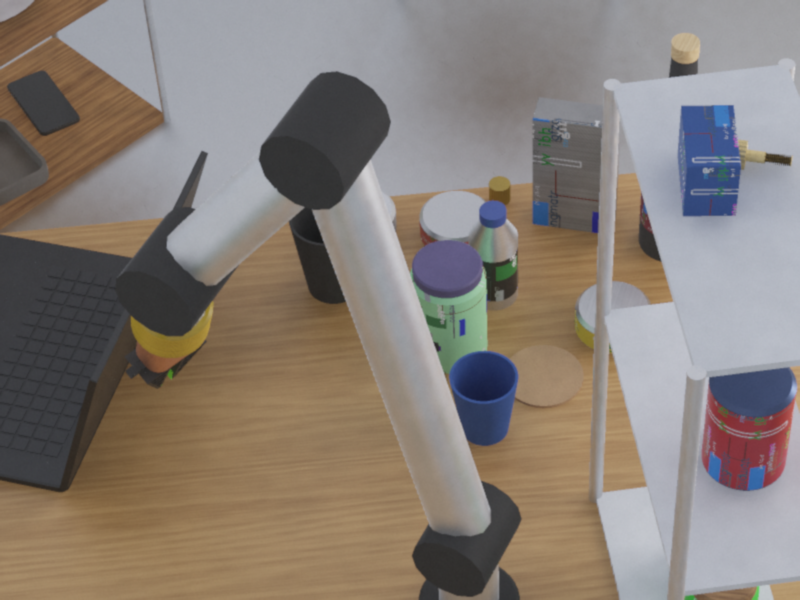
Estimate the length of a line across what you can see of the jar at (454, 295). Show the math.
Actual size ≈ 13.0 cm
Edges: (437, 241), (473, 351)
Apparent size = sqrt((473 - 437)^2 + (351 - 241)^2) = 116 px
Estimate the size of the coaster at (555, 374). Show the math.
Actual size ≈ 7.2 cm
Edges: (518, 379), (582, 371)
Apparent size = sqrt((582 - 518)^2 + (379 - 371)^2) = 64 px
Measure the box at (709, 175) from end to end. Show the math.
Actual size ≈ 8.8 cm
Edges: (709, 105), (709, 215)
Apparent size = 215 - 105 = 110 px
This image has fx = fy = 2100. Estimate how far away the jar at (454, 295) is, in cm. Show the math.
Distance from the camera = focal length * actual size / apparent size = 2100 * 13.0 / 116 = 235.3 cm
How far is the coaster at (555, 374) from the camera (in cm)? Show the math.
Distance from the camera = focal length * actual size / apparent size = 2100 * 7.2 / 64 = 236.2 cm
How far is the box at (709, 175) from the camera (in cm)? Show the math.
Distance from the camera = focal length * actual size / apparent size = 2100 * 8.8 / 110 = 168.0 cm
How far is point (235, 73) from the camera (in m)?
3.594
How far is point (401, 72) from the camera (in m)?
3.577
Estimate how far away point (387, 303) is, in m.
1.772
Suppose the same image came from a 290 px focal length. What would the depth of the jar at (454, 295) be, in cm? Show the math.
Distance from the camera = focal length * actual size / apparent size = 290 * 13.0 / 116 = 32.5 cm
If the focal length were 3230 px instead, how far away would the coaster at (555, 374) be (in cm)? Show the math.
Distance from the camera = focal length * actual size / apparent size = 3230 * 7.2 / 64 = 363.4 cm
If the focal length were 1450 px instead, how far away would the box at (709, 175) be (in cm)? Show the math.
Distance from the camera = focal length * actual size / apparent size = 1450 * 8.8 / 110 = 116.0 cm
